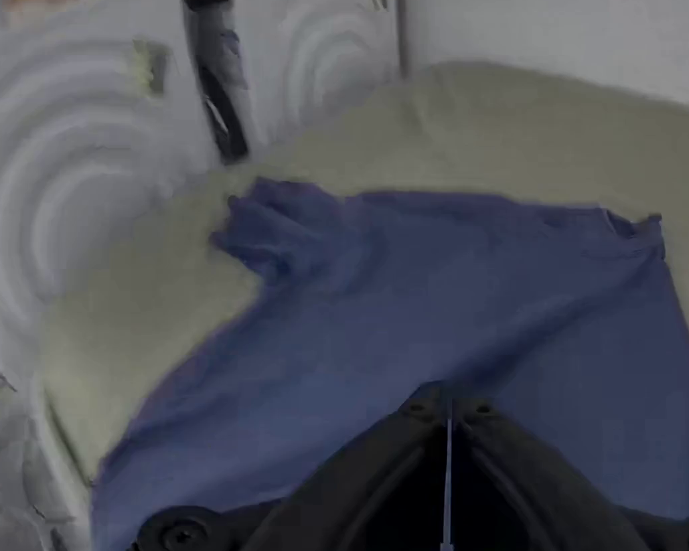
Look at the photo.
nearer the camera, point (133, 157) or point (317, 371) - Point (317, 371)
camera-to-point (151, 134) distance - 55 cm
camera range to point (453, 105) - 62 cm
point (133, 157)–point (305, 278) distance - 40 cm
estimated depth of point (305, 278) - 35 cm
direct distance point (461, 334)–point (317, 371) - 11 cm
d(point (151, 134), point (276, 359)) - 46 cm
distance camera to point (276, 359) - 29 cm
